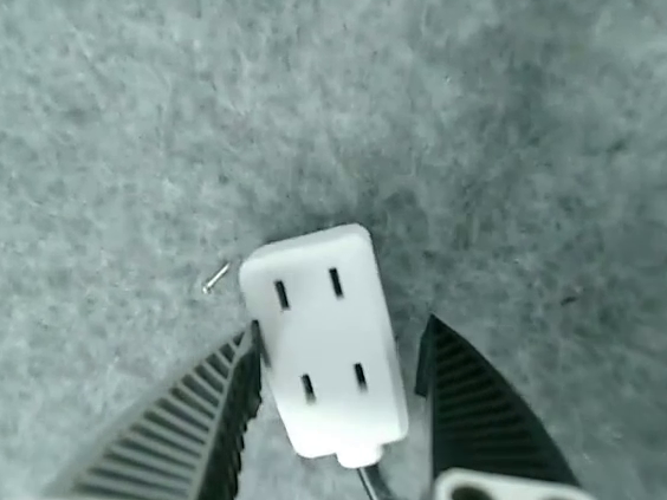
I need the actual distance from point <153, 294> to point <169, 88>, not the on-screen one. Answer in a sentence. Taking depth into account, point <153, 294> and point <169, 88> are 4.6 cm apart.
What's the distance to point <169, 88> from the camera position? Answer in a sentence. The estimated depth of point <169, 88> from the camera is 11.6 cm.
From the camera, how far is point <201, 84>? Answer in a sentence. In camera coordinates, point <201, 84> has a depth of 11.6 cm.
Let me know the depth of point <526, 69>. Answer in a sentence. The camera's distance to point <526, 69> comes out to 11.4 cm.
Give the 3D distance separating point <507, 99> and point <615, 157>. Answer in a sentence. The real-world distance between point <507, 99> and point <615, 157> is approximately 2.6 cm.
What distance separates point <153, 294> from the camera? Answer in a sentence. From the viewpoint of this photo, point <153, 294> is 12.2 cm away.
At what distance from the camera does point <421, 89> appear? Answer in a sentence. From where the picture was taken, point <421, 89> is about 11.5 cm away.
